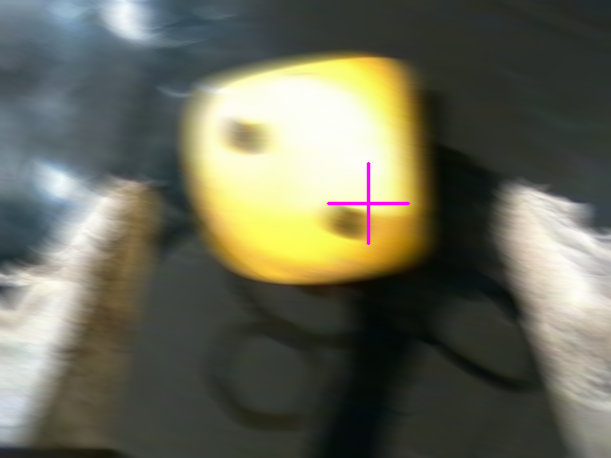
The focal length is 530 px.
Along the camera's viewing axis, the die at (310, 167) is 0.121 m out.
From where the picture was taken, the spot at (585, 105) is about 0.155 m away.
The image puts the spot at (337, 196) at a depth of 0.122 m.
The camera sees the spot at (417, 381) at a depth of 0.173 m.
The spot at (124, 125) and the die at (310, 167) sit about 0.088 m from each other.
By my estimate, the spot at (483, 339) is 0.168 m from the camera.
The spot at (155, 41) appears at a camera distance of 0.174 m.
